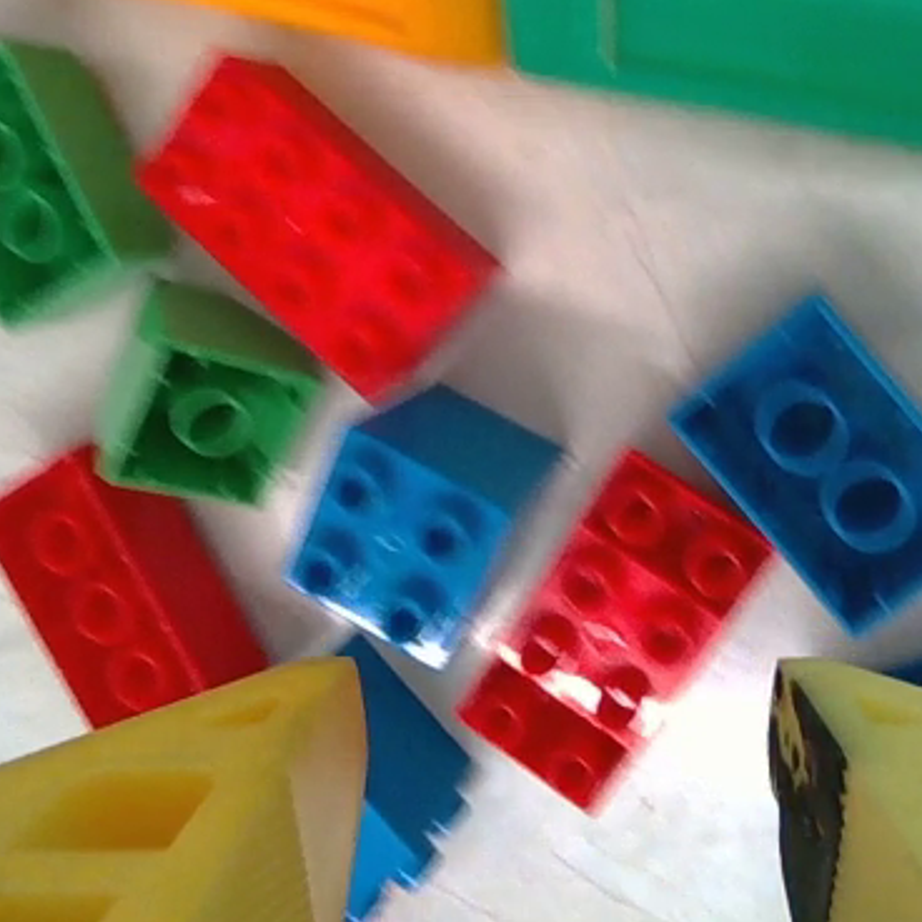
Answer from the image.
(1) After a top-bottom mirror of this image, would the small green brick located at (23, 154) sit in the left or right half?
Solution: left
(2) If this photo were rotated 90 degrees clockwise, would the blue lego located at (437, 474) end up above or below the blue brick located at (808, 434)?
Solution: above
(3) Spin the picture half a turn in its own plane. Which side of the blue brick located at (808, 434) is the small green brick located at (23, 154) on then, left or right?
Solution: right
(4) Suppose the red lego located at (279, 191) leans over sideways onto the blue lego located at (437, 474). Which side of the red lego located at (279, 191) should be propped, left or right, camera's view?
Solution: right
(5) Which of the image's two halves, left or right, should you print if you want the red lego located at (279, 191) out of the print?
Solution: right
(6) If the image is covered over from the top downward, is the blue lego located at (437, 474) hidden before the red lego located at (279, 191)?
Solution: no
